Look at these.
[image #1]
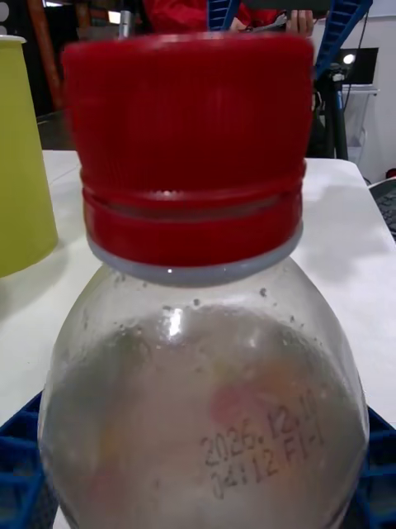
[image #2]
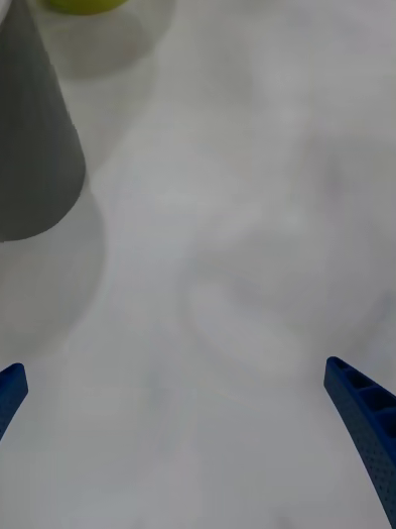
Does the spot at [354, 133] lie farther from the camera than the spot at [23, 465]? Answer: Yes.
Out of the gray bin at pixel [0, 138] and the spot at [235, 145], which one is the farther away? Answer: The spot at [235, 145].
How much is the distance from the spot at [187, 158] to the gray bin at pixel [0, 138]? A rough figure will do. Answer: 21 cm.
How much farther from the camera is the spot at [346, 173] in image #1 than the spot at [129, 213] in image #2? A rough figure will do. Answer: 22 cm.
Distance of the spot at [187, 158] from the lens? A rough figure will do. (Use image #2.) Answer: 43 cm.
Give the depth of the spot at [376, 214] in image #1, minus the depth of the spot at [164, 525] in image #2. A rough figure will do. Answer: 13 cm.
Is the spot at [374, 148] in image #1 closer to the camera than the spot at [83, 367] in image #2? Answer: No.
